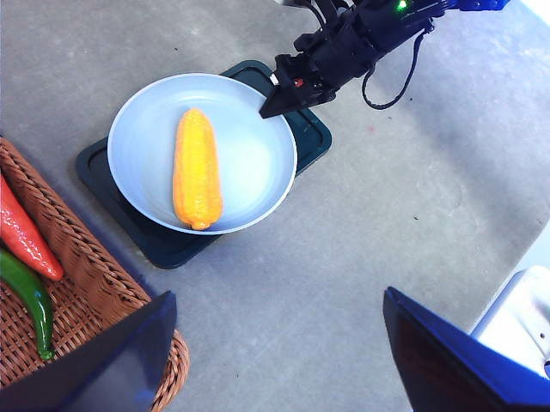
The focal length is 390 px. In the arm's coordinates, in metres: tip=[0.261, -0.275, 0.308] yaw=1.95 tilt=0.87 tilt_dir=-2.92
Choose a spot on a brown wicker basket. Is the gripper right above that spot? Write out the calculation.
Brown wicker basket: at (94, 275)
Going straight down, the gripper lands at: (228, 379)
Gap right in the picture ≈ -0.121 m
Gap up in the picture ≈ 0.075 m
Picture right, in the arm's axes = (cos(yaw), sin(yaw)) = (cos(1.95), sin(1.95)) = (-0.370, 0.929)
Picture up, in the arm's axes = (-sin(yaw), cos(yaw)) = (-0.929, -0.370)
Move = gap right · picture right + gap up · picture up = -0.121 · (-0.370, 0.929) + 0.075 · (-0.929, -0.370) = (-0.025, -0.140) m
Goal = tip + move = (0.261, -0.275) + (-0.025, -0.140) = (0.236, -0.415) m
Length of the move = √((-0.025)² + (-0.140)²) = 0.142 m
Lined up (within 0.02 m)? 0.142 ≥ 0.02, so no
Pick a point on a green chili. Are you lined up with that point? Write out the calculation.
Green chili: at (30, 300)
Going straight down, the gripper lands at: (228, 379)
Gap right in the picture ≈ -0.173 m
Gap up in the picture ≈ 0.056 m
Picture right, in the arm's axes = (cos(yaw), sin(yaw)) = (cos(1.95), sin(1.95)) = (-0.370, 0.929)
Picture up, in the arm's axes = (-sin(yaw), cos(yaw)) = (-0.929, -0.370)
Move = gap right · picture right + gap up · picture up = -0.173 · (-0.370, 0.929) + 0.056 · (-0.929, -0.370) = (0.012, -0.181) m
Goal = tip + move = (0.261, -0.275) + (0.012, -0.181) = (0.273, -0.456) m
Length of the move = √(0.012² + (-0.181)²) = 0.181 m
Lined up (within 0.02 m)? 0.181 ≥ 0.02, so no
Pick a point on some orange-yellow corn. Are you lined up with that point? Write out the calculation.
Orange-yellow corn: at (196, 168)
Going straight down, the gripper lands at: (228, 379)
Gap right in the picture ≈ -0.049 m
Gap up in the picture ≈ 0.191 m
Picture right, in the arm's axes = (cos(yaw), sin(yaw)) = (cos(1.95), sin(1.95)) = (-0.370, 0.929)
Picture up, in the arm's axes = (-sin(yaw), cos(yaw)) = (-0.929, -0.370)
Move = gap right · picture right + gap up · picture up = -0.049 · (-0.370, 0.929) + 0.191 · (-0.929, -0.370) = (-0.159, -0.116) m
Goal = tip + move = (0.261, -0.275) + (-0.159, -0.116) = (0.102, -0.391) m
Length of the move = √((-0.159)² + (-0.116)²) = 0.197 m
Lined up (within 0.02 m)? 0.197 ≥ 0.02, so no
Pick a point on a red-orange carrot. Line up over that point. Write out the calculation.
Red-orange carrot: at (27, 231)
Going straight down, the gripper lands at: (228, 379)
Gap right in the picture ≈ -0.185 m
Gap up in the picture ≈ 0.113 m
Picture right, in the arm's axes = (cos(yaw), sin(yaw)) = (cos(1.95), sin(1.95)) = (-0.370, 0.929)
Picture up, in the arm's axes = (-sin(yaw), cos(yaw)) = (-0.929, -0.370)
Move = gap right · picture right + gap up · picture up = -0.185 · (-0.370, 0.929) + 0.113 · (-0.929, -0.370) = (-0.037, -0.214) m
Goal = tip + move = (0.261, -0.275) + (-0.037, -0.214) = (0.224, -0.489) m
Length of the move = √((-0.037)² + (-0.214)²) = 0.217 m
Lined up already (within 0.02 m)? 0.217 ≥ 0.02, so no
